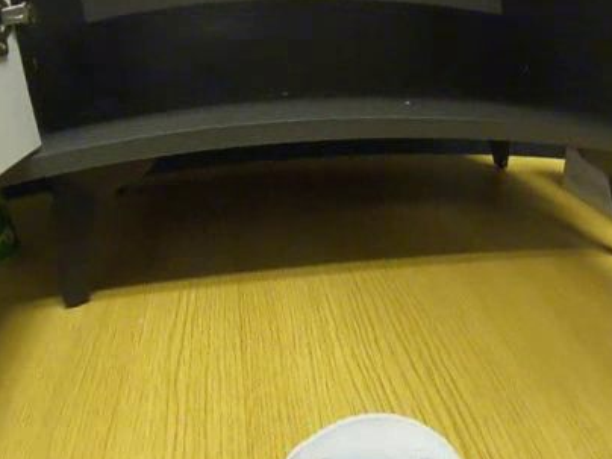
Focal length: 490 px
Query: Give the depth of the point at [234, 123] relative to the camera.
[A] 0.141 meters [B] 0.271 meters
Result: [B] 0.271 meters
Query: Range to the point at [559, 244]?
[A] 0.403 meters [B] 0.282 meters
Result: [A] 0.403 meters
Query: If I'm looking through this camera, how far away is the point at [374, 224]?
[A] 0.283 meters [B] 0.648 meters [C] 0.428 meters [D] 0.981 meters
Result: [C] 0.428 meters
